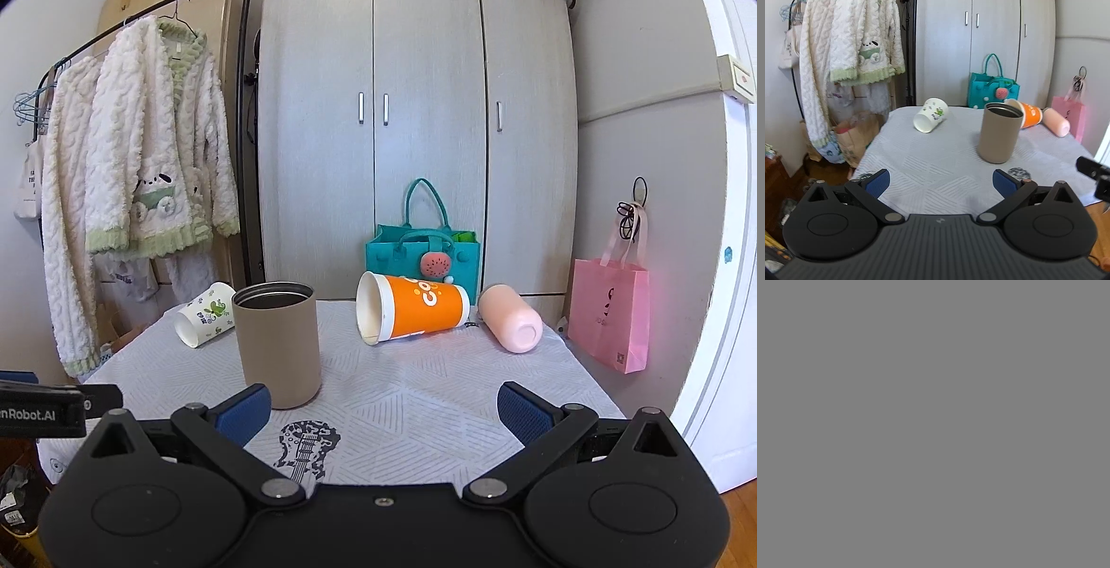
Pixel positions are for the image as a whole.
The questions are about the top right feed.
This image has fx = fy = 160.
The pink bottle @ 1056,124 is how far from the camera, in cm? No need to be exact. I'd say 40 centimeters.
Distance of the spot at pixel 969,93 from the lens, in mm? Estimated at 886 millimeters.
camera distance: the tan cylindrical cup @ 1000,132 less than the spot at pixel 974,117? Yes
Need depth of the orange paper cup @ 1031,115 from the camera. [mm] It's about 397 millimeters away.
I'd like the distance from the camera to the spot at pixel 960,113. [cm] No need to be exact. That's 49 centimeters.
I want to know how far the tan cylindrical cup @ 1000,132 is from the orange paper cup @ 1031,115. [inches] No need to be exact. roughly 8 inches
